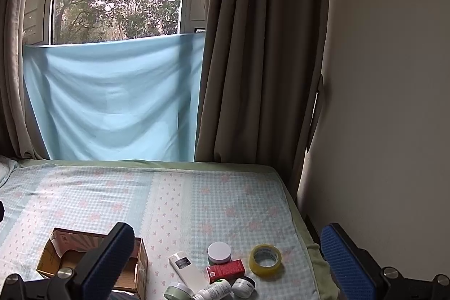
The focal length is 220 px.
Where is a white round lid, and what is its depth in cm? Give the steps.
Pixel: (219, 252)
Endpoints: (207, 252), (231, 252)
Size in the image = 231 - 207 = 24 px
Real size: about 6.7 cm
Depth = focal length * real size / size in the image = 220 * 6.7 / 24 = 61.4 cm
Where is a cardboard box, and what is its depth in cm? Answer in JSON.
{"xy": [66, 247], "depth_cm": 51.8}
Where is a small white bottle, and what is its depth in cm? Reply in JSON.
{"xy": [204, 297], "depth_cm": 45.8}
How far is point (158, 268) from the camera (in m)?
0.563
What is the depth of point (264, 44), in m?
0.842
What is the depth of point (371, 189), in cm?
63.1
